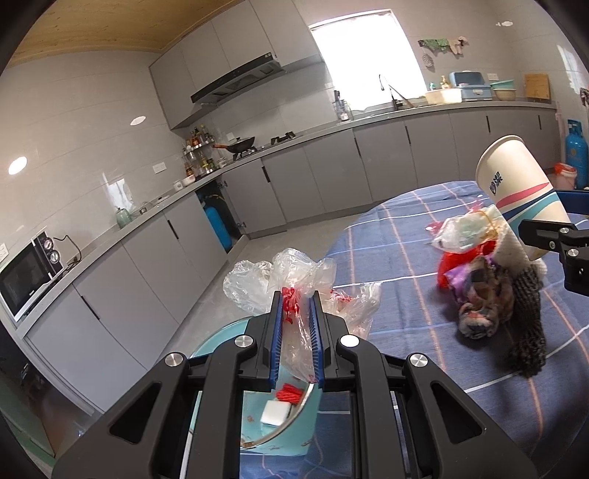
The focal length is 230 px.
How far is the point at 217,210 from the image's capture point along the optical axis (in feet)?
6.954

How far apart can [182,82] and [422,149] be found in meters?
2.476

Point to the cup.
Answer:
(519,192)

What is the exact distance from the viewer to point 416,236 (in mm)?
368

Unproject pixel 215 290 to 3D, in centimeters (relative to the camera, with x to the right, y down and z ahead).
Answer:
(-61.8, 37.7, 167.4)

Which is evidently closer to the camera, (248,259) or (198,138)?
(248,259)

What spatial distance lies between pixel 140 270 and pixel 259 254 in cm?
105.9

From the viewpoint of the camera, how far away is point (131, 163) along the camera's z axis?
1.622m

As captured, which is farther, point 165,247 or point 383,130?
point 383,130

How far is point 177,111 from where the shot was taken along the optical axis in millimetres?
1973

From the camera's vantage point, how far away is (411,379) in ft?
0.181

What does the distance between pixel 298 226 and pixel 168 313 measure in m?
1.382

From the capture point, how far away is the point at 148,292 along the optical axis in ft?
3.655

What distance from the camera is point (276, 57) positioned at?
5.080ft

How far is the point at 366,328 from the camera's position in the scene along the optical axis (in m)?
0.120

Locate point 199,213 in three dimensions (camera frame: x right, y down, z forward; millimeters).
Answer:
(-752, -228, 1677)

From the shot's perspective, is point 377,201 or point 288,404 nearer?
point 288,404

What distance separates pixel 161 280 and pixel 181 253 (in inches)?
10.54

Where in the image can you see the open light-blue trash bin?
(271,431)

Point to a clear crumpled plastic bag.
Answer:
[291, 280]
